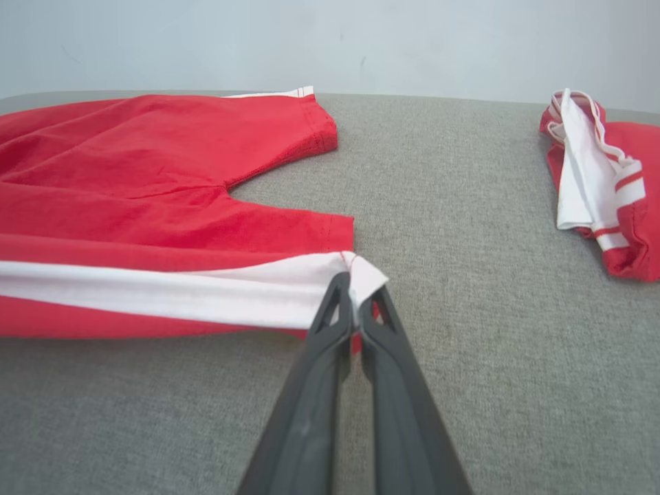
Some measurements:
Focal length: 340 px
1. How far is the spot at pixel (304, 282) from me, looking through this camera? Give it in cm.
12.5 cm
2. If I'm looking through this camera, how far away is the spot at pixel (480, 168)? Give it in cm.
23.5 cm
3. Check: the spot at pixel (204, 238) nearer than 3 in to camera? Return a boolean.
false
